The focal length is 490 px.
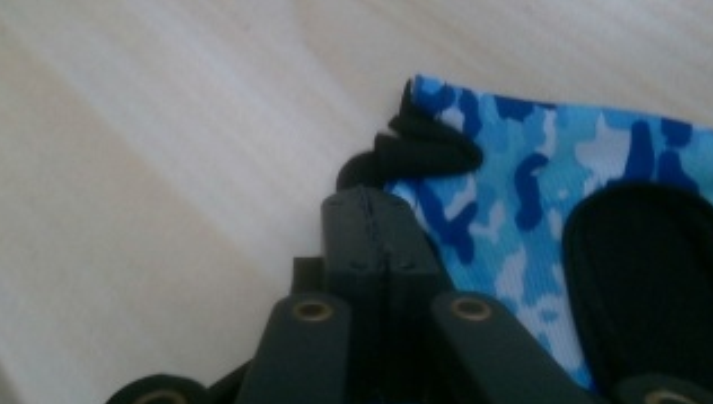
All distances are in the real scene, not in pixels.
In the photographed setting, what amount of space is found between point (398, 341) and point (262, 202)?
58 millimetres

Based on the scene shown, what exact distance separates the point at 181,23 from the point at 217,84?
0.02m

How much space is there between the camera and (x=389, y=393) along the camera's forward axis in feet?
0.26

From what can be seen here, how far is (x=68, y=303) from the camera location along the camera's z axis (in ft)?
0.37

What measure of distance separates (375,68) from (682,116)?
0.08 meters

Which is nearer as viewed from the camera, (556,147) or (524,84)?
(556,147)

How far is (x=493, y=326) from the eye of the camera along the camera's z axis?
7.0 cm

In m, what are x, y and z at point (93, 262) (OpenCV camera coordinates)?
(-0.065, 0.015, 0.115)

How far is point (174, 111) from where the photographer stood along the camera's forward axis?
0.13 meters

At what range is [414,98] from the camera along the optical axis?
0.12 m

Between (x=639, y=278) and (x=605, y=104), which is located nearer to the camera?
(x=639, y=278)

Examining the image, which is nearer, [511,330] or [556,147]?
[511,330]

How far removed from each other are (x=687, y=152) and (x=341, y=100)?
7.8cm

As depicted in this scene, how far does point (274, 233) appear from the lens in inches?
4.71

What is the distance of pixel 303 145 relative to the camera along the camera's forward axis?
0.13 m

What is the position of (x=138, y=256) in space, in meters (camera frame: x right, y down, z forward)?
(-0.053, 0.013, 0.116)

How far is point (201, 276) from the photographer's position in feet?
0.38
